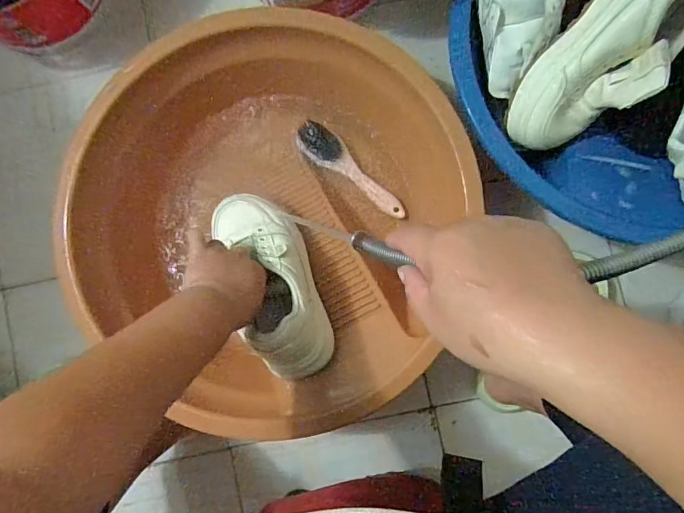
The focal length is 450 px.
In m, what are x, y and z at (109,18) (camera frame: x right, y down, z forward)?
(-0.362, -0.370, 0.703)

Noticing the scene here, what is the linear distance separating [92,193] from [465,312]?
519mm

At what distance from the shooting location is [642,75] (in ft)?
1.45

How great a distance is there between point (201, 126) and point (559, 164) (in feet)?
1.58

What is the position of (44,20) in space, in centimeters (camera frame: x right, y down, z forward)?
(-42.3, -33.6, 64.5)

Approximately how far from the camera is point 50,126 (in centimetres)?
76.9

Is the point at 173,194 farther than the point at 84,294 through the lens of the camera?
Yes

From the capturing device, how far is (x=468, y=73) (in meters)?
0.54

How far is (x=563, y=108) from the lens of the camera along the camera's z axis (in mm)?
501

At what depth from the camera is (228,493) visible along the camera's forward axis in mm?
666

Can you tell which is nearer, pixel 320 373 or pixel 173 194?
pixel 320 373

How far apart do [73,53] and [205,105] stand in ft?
0.94

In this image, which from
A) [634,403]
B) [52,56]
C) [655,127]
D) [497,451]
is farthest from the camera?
[52,56]

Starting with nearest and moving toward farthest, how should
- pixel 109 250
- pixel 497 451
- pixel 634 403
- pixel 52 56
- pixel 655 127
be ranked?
pixel 634 403 < pixel 655 127 < pixel 109 250 < pixel 497 451 < pixel 52 56

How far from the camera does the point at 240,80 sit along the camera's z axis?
2.049 feet

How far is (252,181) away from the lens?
65.6cm

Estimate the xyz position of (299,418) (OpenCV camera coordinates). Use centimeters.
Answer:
(-4.9, 18.7, 52.0)

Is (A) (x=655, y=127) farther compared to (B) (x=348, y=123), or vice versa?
(B) (x=348, y=123)

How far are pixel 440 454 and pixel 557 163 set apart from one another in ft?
1.42

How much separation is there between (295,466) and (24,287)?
1.726ft

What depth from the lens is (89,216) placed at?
1.838 ft

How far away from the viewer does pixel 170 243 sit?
0.65m

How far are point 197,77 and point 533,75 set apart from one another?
1.387ft
